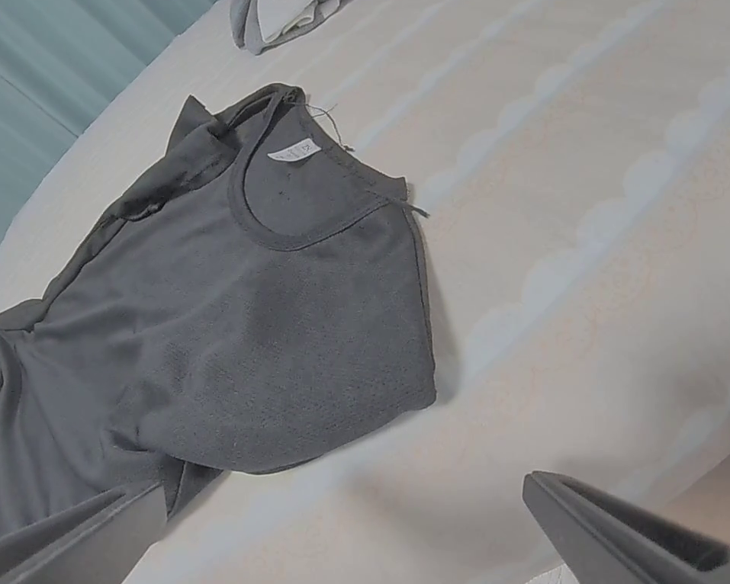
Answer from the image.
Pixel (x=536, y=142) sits 16.9 cm from the camera.
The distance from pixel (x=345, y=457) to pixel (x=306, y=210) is 13.6 cm.
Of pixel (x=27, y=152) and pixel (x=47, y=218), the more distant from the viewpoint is pixel (x=27, y=152).
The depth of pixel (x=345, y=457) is 14.4 cm.
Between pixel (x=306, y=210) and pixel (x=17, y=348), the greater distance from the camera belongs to pixel (x=17, y=348).
